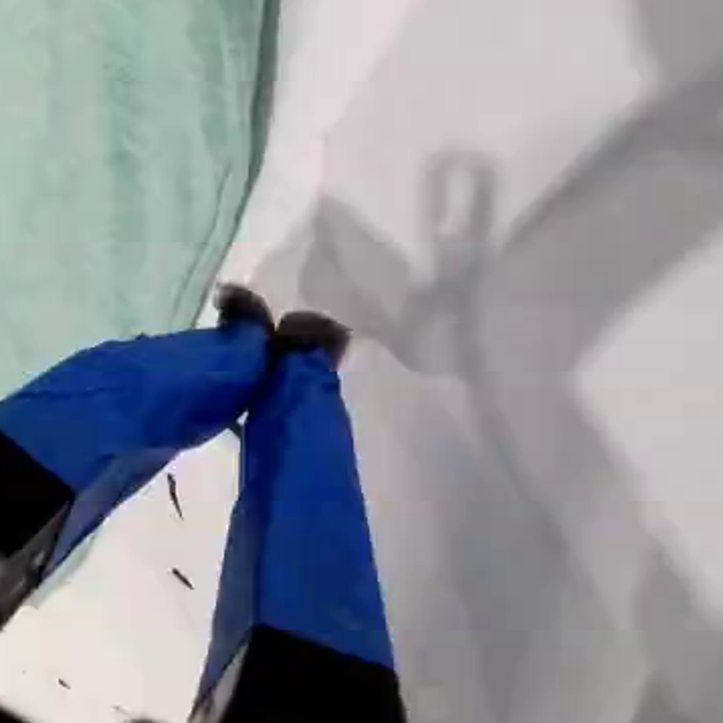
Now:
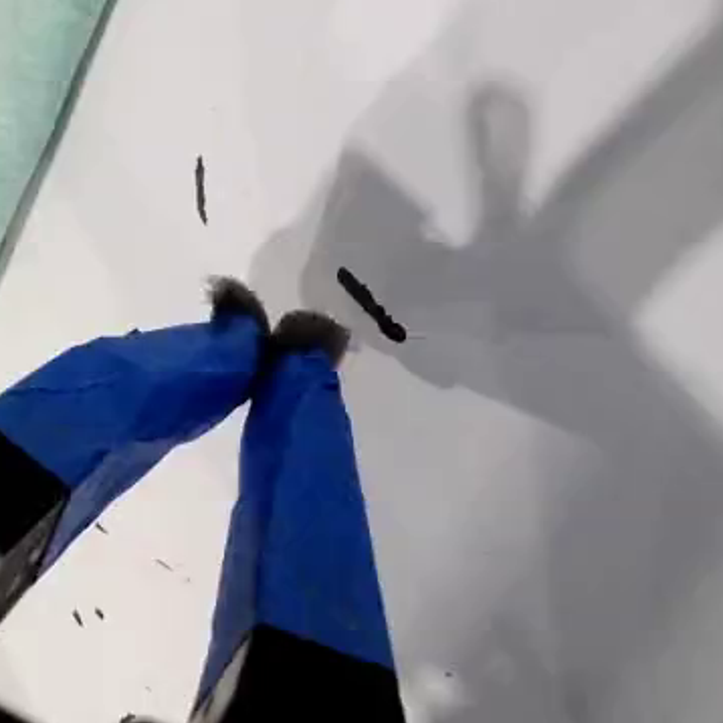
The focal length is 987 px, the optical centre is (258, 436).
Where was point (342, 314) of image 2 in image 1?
moved
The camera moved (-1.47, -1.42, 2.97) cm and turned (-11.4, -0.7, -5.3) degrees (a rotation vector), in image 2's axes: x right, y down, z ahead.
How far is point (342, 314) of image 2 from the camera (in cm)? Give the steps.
In image 1: it moved, so can't triangulate
Estimated depth ≈ 15.4 cm
